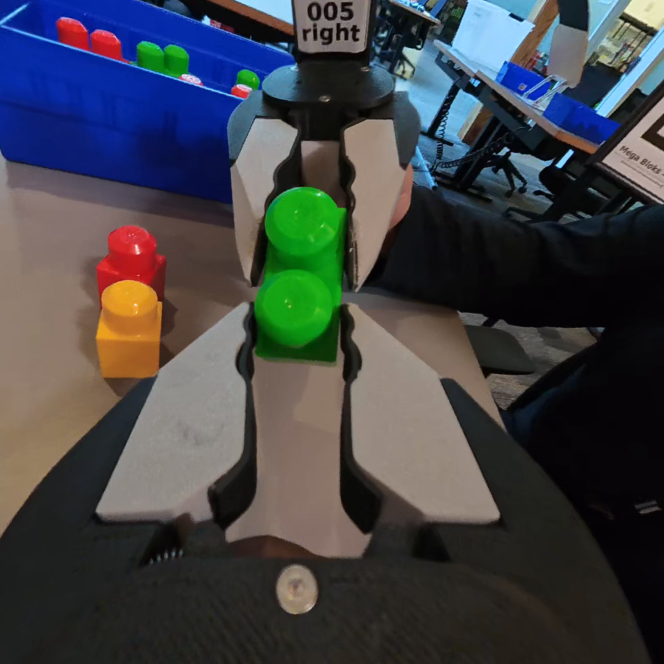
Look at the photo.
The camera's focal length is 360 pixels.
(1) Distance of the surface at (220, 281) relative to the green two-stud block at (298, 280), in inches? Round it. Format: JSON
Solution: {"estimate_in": 8}
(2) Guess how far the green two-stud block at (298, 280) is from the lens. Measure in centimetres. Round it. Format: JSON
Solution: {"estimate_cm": 12}
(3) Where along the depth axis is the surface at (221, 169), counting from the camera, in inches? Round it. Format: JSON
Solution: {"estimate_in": 13}
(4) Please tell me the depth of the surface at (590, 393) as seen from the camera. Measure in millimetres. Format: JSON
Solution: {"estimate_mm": 392}
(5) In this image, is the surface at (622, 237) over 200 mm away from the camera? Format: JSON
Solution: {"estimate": true}
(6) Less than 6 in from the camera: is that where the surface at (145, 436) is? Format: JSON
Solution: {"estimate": true}
